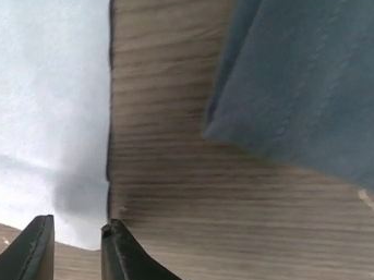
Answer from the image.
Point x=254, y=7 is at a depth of 108 mm.
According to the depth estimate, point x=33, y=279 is 90 mm from the camera.
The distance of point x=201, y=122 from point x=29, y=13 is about 55 mm.
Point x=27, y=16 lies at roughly 124 mm from the camera.
